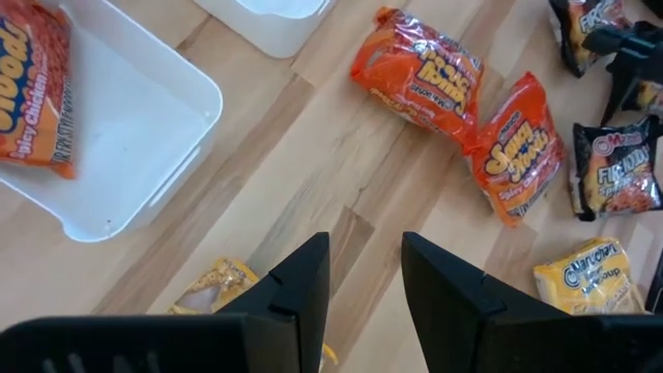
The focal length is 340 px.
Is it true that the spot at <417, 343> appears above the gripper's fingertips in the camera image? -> no
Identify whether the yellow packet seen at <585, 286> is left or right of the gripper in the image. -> right
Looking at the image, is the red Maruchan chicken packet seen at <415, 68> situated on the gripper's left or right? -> right
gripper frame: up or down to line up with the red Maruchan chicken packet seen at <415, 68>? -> up
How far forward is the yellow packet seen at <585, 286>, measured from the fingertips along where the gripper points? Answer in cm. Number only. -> 20.7
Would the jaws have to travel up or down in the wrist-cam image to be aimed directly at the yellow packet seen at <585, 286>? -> down
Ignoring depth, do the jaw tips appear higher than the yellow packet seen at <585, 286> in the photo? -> yes
